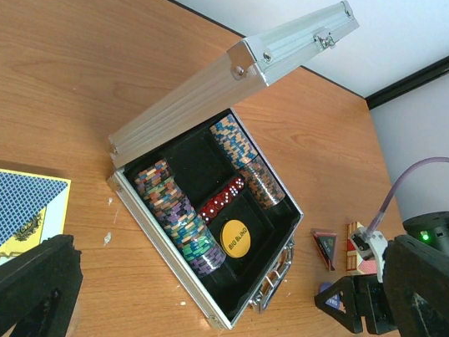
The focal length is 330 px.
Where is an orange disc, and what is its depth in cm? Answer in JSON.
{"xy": [234, 239], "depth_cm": 42.0}
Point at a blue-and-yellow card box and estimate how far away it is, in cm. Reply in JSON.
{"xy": [13, 221], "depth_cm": 27.0}
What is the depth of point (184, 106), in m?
0.235
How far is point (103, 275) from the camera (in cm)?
31.5
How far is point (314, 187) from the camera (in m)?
0.586
